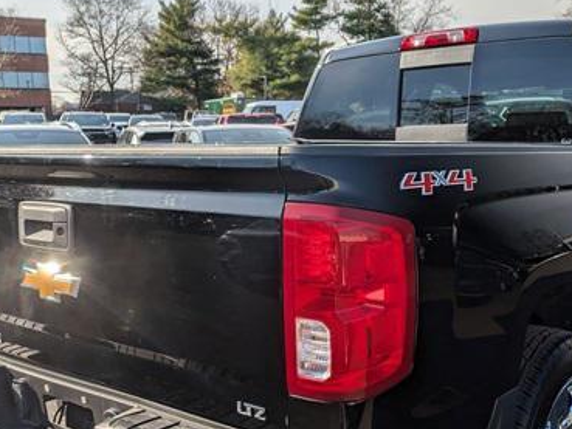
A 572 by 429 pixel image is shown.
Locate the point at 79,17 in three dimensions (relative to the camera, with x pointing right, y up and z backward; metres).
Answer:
(-21.01, 20.09, -74.48)

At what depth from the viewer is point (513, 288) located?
81.0 inches

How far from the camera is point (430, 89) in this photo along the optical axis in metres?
3.75

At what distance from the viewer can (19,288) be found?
8.73ft

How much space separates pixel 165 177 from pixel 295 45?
61.5 meters

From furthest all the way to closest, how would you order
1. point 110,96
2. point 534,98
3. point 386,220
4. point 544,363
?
point 110,96, point 534,98, point 544,363, point 386,220

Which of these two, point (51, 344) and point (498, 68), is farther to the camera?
point (498, 68)

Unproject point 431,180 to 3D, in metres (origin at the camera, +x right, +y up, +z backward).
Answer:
(0.40, 0.09, -1.87)

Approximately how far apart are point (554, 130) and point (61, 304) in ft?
7.58

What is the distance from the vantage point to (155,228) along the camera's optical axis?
2.16 meters

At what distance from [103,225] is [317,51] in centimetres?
6145

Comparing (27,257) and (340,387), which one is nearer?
(340,387)

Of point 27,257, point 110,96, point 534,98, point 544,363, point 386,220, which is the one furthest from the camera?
point 110,96

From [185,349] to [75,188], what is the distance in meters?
0.70

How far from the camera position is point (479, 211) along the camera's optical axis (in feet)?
6.51

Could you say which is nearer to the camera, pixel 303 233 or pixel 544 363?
pixel 303 233

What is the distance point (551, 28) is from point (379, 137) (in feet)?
3.65

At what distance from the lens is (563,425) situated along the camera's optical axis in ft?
7.86

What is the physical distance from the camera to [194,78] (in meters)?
69.8

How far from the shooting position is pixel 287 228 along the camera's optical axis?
6.02 feet

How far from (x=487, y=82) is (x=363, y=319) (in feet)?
6.92

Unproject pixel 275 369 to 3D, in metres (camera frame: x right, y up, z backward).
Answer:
(-0.03, -0.43, -1.92)

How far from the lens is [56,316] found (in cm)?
253
